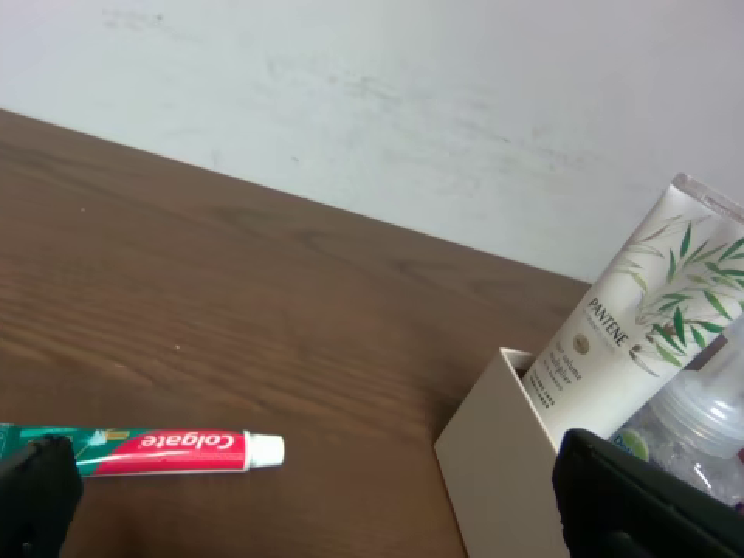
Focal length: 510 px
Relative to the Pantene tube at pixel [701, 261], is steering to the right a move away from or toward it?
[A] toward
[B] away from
A
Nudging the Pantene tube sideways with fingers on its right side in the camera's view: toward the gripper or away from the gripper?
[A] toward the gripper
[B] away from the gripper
A
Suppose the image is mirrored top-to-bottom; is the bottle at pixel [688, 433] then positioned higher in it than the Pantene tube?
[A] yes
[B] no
A
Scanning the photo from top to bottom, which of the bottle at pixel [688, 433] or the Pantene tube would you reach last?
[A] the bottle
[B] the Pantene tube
A
